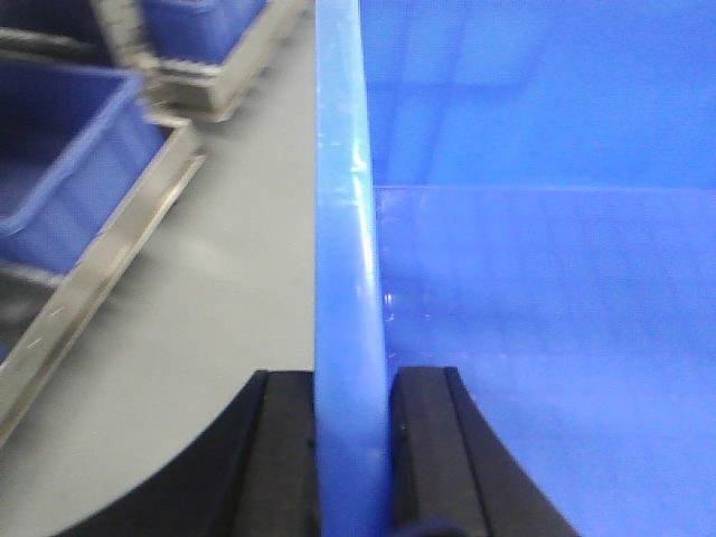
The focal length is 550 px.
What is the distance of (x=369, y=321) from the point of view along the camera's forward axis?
115 millimetres

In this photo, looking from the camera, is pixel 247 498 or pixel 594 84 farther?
pixel 594 84

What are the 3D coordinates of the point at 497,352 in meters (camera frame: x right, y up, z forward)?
(0.081, -0.059, 0.296)

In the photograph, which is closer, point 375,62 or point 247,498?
point 247,498

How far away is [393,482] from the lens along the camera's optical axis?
0.096 metres

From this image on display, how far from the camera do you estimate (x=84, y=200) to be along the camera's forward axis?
98.7 cm

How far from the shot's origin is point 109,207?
1.033 metres

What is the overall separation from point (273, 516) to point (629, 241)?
350 mm

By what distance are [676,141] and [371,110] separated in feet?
0.615

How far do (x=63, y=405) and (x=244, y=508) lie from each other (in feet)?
3.555

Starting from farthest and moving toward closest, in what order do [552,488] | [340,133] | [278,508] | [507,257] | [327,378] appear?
[507,257]
[552,488]
[340,133]
[327,378]
[278,508]

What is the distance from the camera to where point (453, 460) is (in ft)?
0.272

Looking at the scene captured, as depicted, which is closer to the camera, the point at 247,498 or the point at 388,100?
the point at 247,498

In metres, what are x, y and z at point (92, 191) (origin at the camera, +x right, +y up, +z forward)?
(-0.456, 0.093, 0.999)

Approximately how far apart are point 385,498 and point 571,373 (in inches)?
8.94

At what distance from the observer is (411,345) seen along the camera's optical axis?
0.974ft

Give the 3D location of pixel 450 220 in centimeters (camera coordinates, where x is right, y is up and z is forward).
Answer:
(7.1, 1.5, 37.4)

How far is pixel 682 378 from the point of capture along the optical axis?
0.291 m

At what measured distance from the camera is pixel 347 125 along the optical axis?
5.99 inches

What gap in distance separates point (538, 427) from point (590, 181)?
0.656 feet

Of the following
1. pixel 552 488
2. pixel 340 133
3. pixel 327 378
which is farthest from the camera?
pixel 552 488

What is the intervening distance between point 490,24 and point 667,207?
0.222m

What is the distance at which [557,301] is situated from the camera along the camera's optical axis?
32.1 cm
